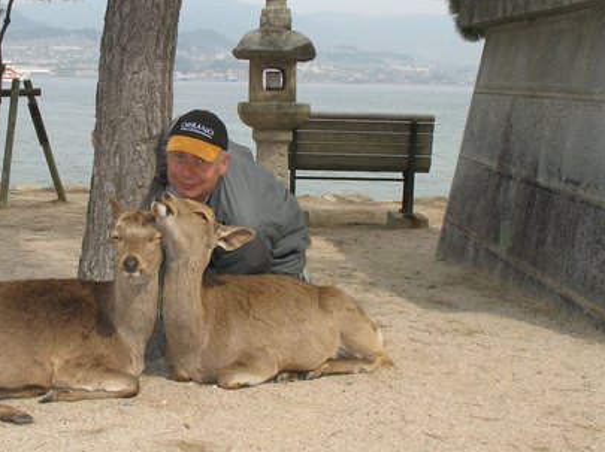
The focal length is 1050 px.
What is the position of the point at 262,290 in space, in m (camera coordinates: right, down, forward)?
(-0.18, 0.29, 4.80)

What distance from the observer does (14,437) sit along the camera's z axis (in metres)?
3.80

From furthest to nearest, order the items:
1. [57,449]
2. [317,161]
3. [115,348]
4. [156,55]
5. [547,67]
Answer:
[317,161], [547,67], [156,55], [115,348], [57,449]

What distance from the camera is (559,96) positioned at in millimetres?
6341

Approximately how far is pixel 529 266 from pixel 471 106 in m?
2.27

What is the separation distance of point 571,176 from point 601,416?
2.06m

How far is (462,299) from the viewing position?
6649mm

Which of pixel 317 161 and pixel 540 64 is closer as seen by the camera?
pixel 540 64

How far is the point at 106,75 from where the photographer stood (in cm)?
554

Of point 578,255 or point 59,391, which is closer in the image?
point 59,391

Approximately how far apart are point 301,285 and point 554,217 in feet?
6.46

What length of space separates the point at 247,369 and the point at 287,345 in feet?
0.75

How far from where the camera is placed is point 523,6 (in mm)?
6817

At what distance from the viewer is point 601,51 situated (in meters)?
5.75

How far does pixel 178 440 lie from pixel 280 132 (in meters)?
5.49

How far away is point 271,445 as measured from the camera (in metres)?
3.84

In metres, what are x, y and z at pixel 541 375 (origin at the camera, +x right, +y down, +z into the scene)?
(1.07, 0.67, 4.85)

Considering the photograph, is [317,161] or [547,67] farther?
[317,161]

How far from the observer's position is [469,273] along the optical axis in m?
7.52

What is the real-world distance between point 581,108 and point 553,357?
159cm

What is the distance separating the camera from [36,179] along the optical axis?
17.7 metres

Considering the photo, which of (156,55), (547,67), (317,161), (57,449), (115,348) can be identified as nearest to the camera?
(57,449)

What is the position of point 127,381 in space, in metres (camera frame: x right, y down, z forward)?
(-0.72, 0.64, 4.33)
